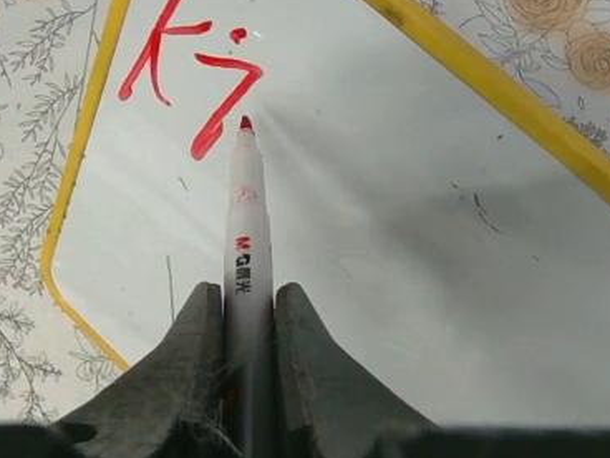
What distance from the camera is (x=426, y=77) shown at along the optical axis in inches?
6.41

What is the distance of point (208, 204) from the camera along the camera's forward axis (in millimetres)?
226

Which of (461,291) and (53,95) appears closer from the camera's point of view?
(461,291)

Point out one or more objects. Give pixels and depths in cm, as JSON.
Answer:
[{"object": "marker", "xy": [246, 211], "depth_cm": 15.5}, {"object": "whiteboard", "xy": [440, 253], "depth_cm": 18.9}]

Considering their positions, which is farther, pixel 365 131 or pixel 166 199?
pixel 166 199

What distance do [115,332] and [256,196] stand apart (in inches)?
6.34

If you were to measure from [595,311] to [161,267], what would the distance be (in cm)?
14.4

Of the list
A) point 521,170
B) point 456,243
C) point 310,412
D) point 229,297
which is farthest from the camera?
point 456,243

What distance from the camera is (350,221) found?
199 millimetres

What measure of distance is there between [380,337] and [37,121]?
217 millimetres

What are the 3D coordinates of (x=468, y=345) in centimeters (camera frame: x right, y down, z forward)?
(4.4, 3.2, 20.1)

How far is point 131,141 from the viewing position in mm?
230

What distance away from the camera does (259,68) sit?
18.7 cm

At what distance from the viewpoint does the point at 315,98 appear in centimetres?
18.3

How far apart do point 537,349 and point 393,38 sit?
8.8cm

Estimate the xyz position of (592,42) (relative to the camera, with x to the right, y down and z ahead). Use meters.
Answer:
(0.133, -0.087, 0.341)

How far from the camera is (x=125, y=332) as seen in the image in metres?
0.292

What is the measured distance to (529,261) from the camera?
177 millimetres
